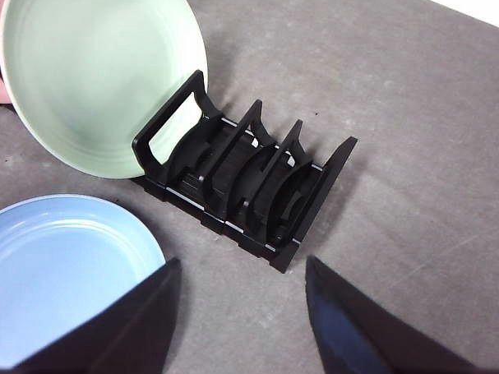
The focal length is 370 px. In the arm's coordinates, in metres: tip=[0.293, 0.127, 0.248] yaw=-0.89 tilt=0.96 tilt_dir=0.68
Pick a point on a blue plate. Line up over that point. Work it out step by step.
Blue plate: at (54, 281)
Going straight down, the gripper lands at: (237, 363)
Error right in the image ≈ -0.161 m
Error up in the image ≈ 0.059 m
Image right, in the arm's axes = (cos(yaw), sin(yaw)) = (cos(-0.89), sin(-0.89)) = (0.629, -0.777)
Image up, in the arm's axes = (-sin(yaw), cos(yaw)) = (0.777, 0.629)
Move = error right × image right + error up × image up = -0.161 × (0.629, -0.777) + 0.059 × (0.777, 0.629) = (-0.055, 0.162) m
Target = tip + move = (0.293, 0.127) + (-0.055, 0.162) = (0.238, 0.289) m
Distance to move = √((-0.055)² + 0.162²) = 0.171 m
Lined up already (within 0.02 m)? 0.171 ≥ 0.02, so no
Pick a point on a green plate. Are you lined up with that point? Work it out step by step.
Green plate: at (96, 75)
Going straight down, the gripper lands at: (237, 363)
Error right in the image ≈ -0.133 m
Error up in the image ≈ 0.220 m
Image right, in the arm's axes = (cos(yaw), sin(yaw)) = (cos(-0.89), sin(-0.89)) = (0.629, -0.777)
Image up, in the arm's axes = (-sin(yaw), cos(yaw)) = (0.777, 0.629)
Move = error right × image right + error up × image up = -0.133 × (0.629, -0.777) + 0.220 × (0.777, 0.629) = (0.087, 0.242) m
Target = tip + move = (0.293, 0.127) + (0.087, 0.242) = (0.380, 0.369) m
Distance to move = √(0.087² + 0.242²) = 0.257 m
Lined up (within 0.02 m)? 0.257 ≥ 0.02, so no
